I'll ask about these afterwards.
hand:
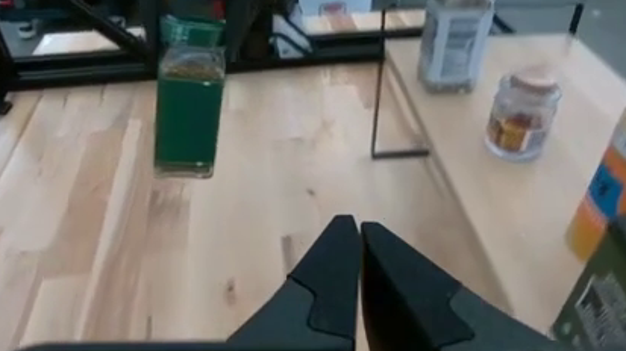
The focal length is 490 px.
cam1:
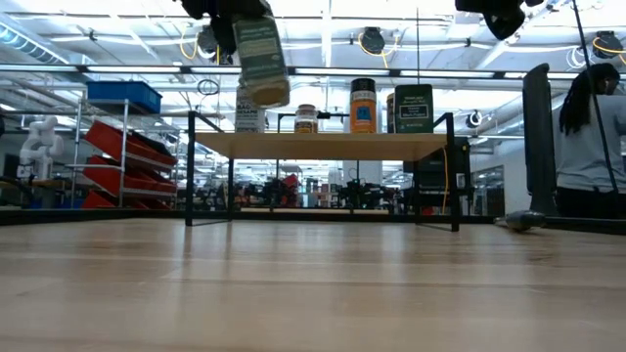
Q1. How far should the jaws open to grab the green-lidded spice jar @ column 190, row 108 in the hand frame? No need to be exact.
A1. approx. 0.04 m

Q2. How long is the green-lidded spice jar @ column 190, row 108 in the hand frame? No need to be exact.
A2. approx. 0.10 m

